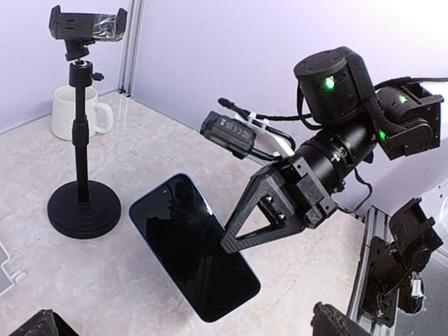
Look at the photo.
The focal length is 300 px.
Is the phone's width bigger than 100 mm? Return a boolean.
False
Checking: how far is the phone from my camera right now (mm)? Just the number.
280
